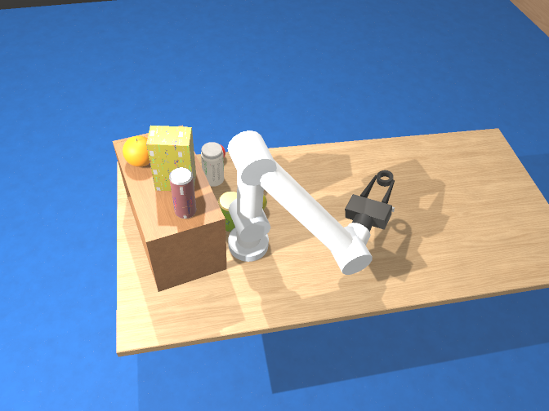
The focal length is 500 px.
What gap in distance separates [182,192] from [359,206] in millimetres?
517

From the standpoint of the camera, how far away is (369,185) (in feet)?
4.794

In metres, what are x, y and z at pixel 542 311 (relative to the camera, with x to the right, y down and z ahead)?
(1.208, 0.478, 2.216)

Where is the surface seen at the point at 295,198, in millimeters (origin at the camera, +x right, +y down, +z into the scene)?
(51, -17, 1220)

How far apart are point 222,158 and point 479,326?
138.8 cm

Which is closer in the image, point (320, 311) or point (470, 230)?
point (320, 311)

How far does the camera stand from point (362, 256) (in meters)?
1.288

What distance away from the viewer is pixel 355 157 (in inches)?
68.53

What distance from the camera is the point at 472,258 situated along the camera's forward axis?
150.3cm

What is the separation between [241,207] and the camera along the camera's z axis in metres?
1.303

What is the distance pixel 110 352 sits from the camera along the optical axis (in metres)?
1.996

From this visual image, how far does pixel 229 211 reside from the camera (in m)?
1.387

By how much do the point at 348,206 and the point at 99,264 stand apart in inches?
51.60

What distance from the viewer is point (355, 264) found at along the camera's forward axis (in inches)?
51.60

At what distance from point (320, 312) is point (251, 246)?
269 mm

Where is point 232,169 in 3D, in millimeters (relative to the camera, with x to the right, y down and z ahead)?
(-139, -121, 1672)

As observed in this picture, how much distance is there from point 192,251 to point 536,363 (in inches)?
63.45

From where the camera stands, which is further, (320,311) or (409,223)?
(409,223)

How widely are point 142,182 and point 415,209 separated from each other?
33.72 inches

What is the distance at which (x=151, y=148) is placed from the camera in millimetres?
1170
